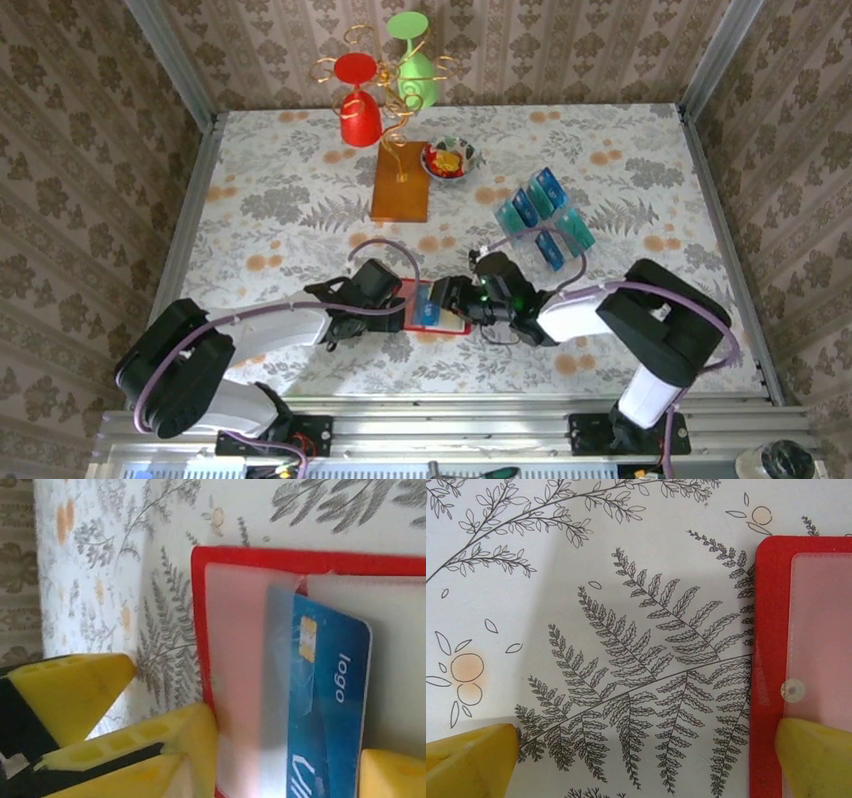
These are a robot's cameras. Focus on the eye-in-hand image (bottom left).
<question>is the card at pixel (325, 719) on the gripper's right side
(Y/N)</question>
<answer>Y</answer>
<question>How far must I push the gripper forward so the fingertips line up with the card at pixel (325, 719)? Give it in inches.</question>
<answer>0.8 inches</answer>
